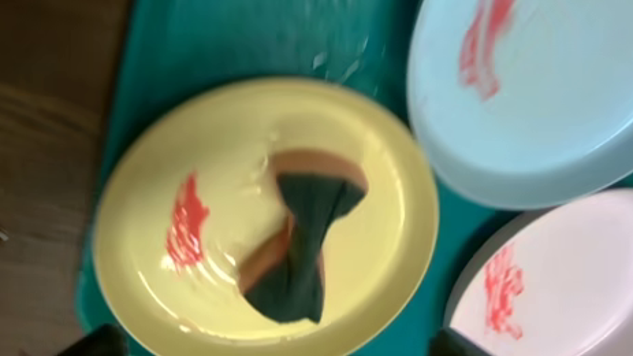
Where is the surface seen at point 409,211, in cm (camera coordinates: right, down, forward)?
(5.4, 2.0, 26.6)

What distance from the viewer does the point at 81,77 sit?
200 mm

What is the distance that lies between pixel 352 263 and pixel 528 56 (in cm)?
15.1

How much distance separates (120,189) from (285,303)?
0.104 m

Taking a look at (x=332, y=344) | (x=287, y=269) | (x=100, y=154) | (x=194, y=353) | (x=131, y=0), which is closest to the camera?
(x=131, y=0)

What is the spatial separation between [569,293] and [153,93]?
1.068 feet

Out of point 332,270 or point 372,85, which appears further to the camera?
point 332,270

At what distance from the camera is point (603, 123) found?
0.909 feet

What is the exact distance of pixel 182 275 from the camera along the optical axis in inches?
9.82

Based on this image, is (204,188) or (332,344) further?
(332,344)

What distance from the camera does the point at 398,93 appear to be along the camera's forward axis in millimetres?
245

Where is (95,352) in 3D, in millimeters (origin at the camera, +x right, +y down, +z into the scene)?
(-39, 31, 75)

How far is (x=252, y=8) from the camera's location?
20.8cm

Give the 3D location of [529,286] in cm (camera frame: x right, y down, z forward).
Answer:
(15.3, 7.8, 33.0)

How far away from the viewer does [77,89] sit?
0.201 metres

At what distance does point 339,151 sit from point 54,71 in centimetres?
14.6

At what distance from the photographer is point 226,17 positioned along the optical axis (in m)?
0.206

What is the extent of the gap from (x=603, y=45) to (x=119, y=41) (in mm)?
251

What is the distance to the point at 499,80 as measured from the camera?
24.7 centimetres

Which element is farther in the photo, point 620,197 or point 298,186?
point 620,197

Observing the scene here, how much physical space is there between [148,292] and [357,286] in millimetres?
129

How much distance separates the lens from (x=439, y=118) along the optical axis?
0.244m

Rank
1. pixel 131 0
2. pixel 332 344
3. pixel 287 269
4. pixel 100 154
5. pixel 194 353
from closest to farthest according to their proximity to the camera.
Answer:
pixel 131 0 < pixel 100 154 < pixel 287 269 < pixel 194 353 < pixel 332 344
